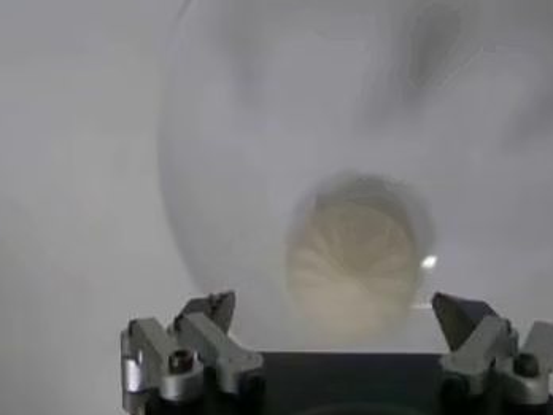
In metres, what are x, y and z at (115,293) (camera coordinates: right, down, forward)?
(-0.107, 0.057, 0.362)

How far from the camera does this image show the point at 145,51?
337mm

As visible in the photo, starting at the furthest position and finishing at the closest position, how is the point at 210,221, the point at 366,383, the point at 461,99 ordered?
the point at 210,221
the point at 461,99
the point at 366,383

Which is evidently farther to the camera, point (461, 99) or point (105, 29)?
point (105, 29)

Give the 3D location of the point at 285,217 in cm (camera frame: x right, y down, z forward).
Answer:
(0.6, 0.6, 33.5)

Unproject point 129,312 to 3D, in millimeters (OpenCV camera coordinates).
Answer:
(-98, 70, 362)

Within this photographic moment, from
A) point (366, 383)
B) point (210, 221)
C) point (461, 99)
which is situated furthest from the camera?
point (210, 221)

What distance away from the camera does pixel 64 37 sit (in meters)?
0.34

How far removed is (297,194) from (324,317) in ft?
0.26

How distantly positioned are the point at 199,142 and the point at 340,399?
213mm

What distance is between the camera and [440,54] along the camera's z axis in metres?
0.30

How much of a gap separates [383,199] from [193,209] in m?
0.12

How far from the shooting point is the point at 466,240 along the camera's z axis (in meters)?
0.32

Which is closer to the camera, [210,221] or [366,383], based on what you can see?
[366,383]

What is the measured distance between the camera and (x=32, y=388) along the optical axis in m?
0.38

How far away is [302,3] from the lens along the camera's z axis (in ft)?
1.01

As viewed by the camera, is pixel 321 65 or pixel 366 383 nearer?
pixel 366 383

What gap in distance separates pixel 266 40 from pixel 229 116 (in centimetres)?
5.1

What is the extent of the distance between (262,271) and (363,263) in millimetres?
64

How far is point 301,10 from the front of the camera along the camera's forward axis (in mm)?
310

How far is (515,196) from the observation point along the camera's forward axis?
1.019ft

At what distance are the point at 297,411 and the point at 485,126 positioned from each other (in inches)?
9.00

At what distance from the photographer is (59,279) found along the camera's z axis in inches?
14.43
